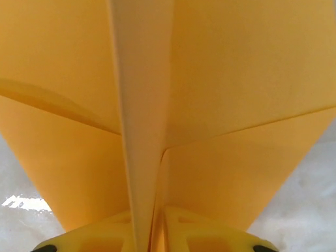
Taken left-right from the claw, the paper plane @ 239,59 is located 0.9 inches right.
From the hand camera's perspective, the paper plane @ 239,59 is offset from the gripper centerline by 2.2 inches up.
